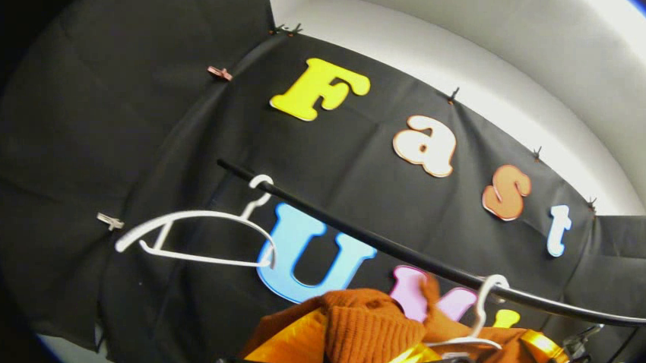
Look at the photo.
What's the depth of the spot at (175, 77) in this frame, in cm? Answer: 68.6 centimeters
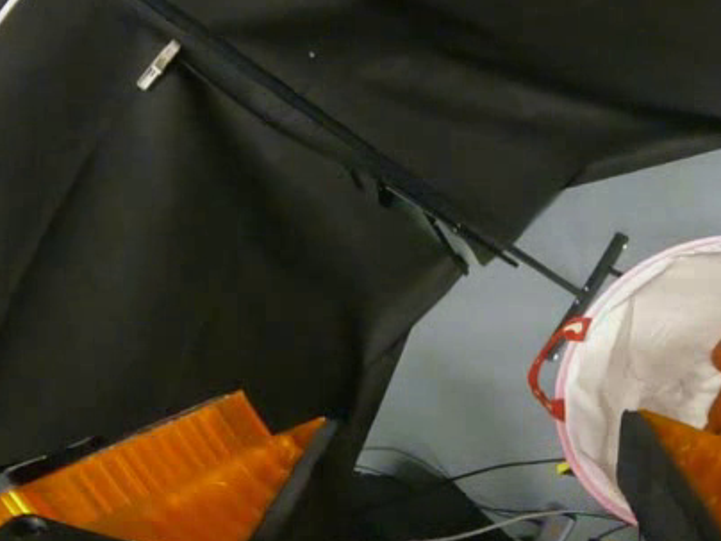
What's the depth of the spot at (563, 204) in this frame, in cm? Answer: 138.4 centimeters
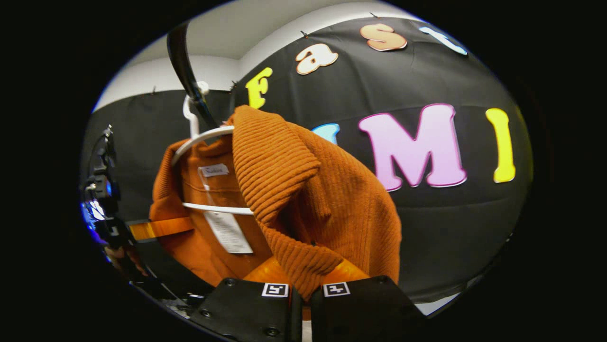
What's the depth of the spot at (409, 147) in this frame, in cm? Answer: 37.5 centimeters
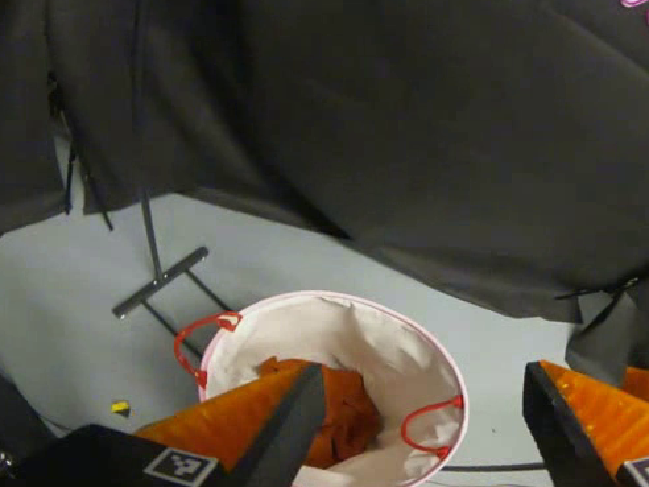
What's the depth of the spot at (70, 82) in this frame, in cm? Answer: 82.7 centimeters
